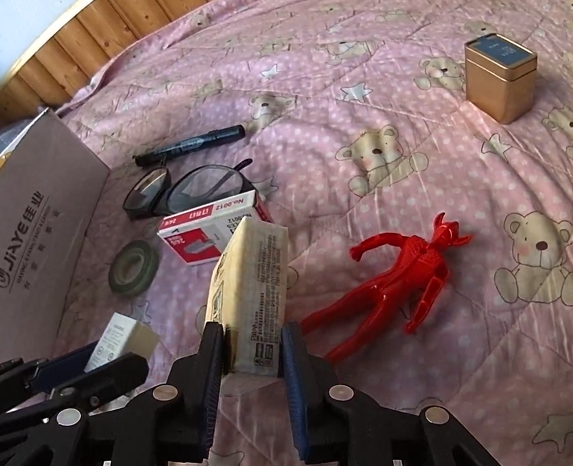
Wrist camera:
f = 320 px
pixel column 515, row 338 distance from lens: 12.0 cm
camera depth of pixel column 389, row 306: 14.4 cm
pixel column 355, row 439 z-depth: 6.1 cm
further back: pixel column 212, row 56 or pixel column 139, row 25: pixel column 139, row 25
